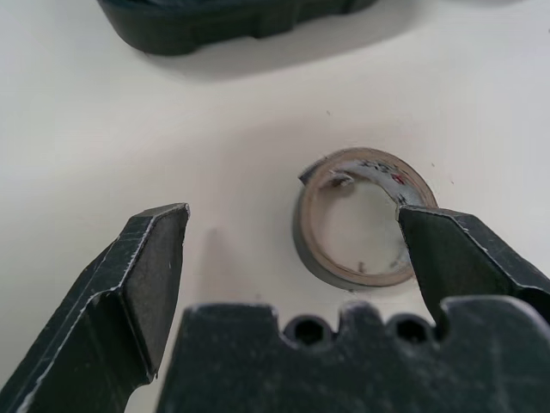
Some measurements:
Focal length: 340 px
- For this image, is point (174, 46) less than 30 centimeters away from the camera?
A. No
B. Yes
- B. Yes
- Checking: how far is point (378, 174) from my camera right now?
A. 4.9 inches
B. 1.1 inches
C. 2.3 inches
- A. 4.9 inches
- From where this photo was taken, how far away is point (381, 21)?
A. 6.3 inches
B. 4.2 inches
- A. 6.3 inches
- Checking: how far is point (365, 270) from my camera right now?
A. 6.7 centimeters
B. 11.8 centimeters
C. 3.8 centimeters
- B. 11.8 centimeters
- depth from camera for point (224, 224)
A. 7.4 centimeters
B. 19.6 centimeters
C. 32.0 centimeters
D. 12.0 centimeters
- D. 12.0 centimeters
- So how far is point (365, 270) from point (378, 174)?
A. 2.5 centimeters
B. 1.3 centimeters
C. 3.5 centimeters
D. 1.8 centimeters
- C. 3.5 centimeters
